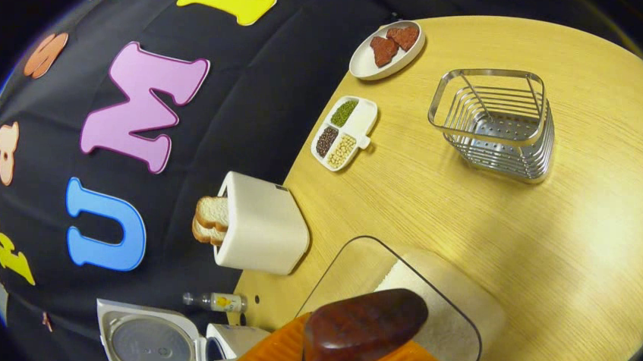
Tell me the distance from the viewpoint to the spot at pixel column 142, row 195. Roughly 22.1 in.
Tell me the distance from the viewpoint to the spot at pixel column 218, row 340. Roughly 12.1 in.
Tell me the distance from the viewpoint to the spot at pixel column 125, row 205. Roughly 21.3 in.
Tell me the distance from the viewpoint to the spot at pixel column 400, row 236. Roughly 11.8 in.
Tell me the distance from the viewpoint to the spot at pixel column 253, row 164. Roughly 27.3 in.
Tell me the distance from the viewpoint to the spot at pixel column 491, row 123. Roughly 9.0 in.
